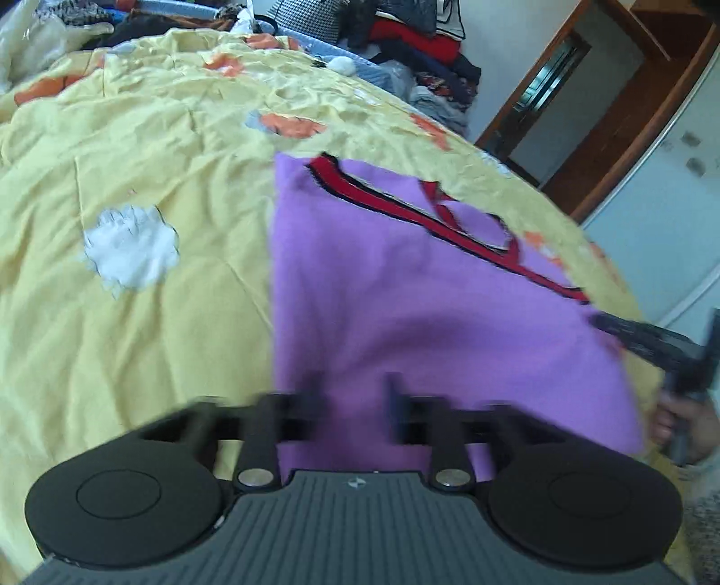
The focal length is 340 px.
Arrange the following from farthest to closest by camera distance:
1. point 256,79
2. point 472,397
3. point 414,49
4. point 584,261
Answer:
point 414,49 > point 584,261 > point 256,79 > point 472,397

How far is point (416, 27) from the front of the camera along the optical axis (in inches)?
52.44

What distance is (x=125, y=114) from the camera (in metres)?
0.22

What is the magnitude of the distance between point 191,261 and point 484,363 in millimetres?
203

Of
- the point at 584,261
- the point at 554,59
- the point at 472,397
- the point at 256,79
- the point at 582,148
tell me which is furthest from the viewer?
the point at 554,59

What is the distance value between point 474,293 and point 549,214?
0.56 meters

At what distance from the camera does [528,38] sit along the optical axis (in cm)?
155.0

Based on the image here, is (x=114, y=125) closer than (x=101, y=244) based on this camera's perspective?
No

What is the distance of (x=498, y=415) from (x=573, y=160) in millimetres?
3003

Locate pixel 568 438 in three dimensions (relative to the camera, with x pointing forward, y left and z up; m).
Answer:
(0.067, -0.054, -0.034)

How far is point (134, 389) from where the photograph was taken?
0.415 feet

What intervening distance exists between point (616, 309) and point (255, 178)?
684mm

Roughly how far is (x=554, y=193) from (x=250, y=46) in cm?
254.5

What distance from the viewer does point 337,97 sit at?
0.46m

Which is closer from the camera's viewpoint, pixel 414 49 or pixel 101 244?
pixel 101 244

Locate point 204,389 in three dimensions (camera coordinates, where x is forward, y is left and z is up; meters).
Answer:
(0.145, 0.071, -0.041)

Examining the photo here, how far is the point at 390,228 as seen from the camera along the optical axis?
0.866 feet

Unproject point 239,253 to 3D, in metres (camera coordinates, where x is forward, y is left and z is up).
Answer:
(0.203, 0.073, 0.031)

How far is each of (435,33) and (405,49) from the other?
0.22 meters

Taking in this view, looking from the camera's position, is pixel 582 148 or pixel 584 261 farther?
pixel 582 148

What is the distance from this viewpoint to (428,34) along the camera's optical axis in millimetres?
1358

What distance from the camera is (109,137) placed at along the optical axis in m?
0.20

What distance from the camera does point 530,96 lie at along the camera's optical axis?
10.547ft
